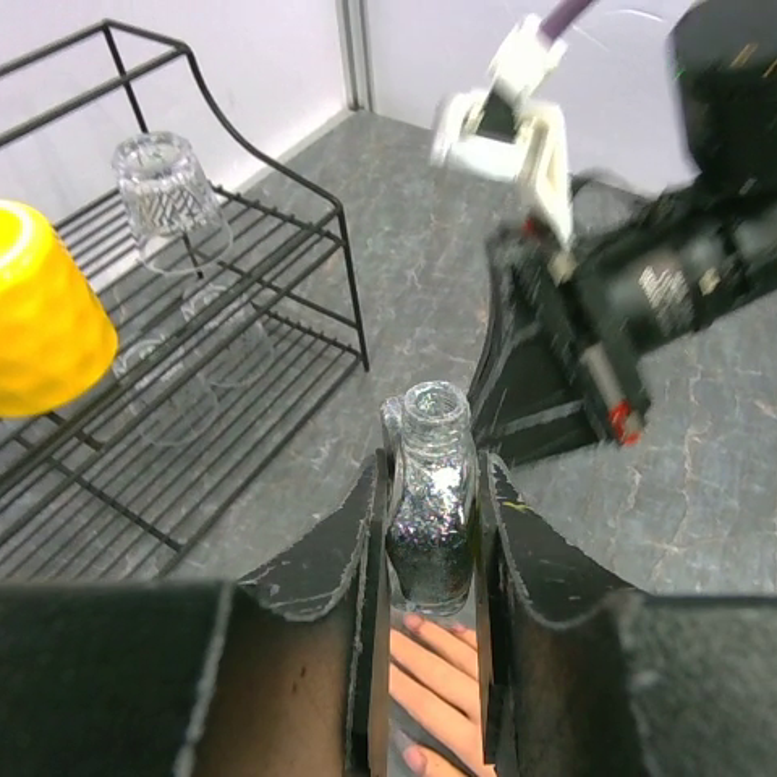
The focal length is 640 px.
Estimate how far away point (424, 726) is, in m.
0.359
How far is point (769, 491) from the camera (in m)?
0.481
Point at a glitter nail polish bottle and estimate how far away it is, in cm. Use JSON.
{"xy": [428, 420], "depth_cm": 11.7}
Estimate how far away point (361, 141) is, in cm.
80.0
